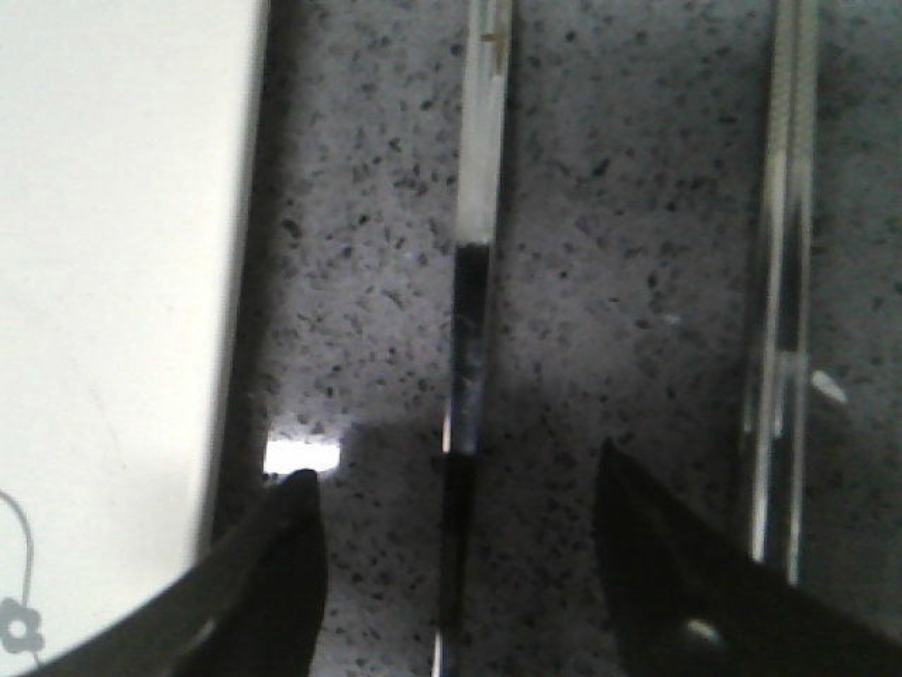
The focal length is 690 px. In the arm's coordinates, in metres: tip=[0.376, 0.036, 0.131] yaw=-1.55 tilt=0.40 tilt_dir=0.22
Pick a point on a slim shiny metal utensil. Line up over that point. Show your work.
Slim shiny metal utensil: pixel (775, 405)
Where the gripper would land: (470, 492)
Error right in the image ≈ 0.057 m
Error up in the image ≈ 0.016 m
Image right, in the arm's axes = (cos(yaw), sin(yaw)) = (cos(-1.55), sin(-1.55)) = (0.021, -1.000)
Image up, in the arm's axes = (-sin(yaw), cos(yaw)) = (1.000, 0.021)
Move = error right · image right + error up · image up = 0.057 · (0.021, -1.000) + 0.016 · (1.000, 0.021) = (0.017, -0.057) m
New position = tip + move = (0.376, 0.036) + (0.017, -0.057) = (0.393, -0.021) m
Length of the move = √(0.017² + (-0.057)²) = 0.059 m
Lined up before moving (within 0.02 m)? 0.059 ≥ 0.02, so no
